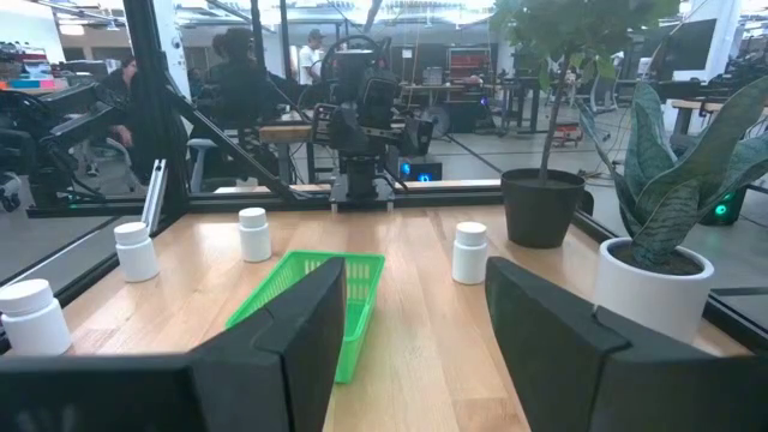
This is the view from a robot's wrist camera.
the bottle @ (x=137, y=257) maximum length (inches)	3
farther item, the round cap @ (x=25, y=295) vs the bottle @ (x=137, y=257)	bottle
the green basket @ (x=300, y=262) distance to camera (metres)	0.43
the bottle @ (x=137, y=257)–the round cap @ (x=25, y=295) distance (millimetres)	154
